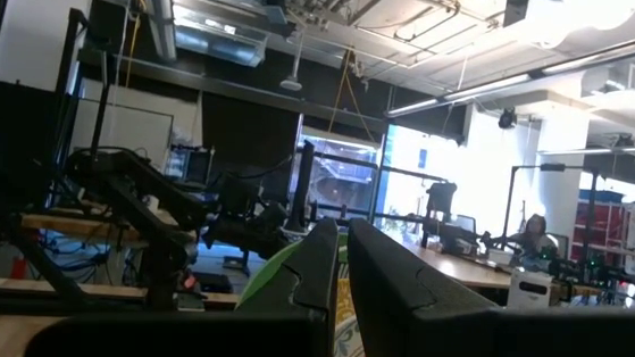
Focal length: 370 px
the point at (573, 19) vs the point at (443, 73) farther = point at (443, 73)
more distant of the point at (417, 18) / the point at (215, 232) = point at (417, 18)
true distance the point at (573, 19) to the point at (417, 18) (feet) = 4.7
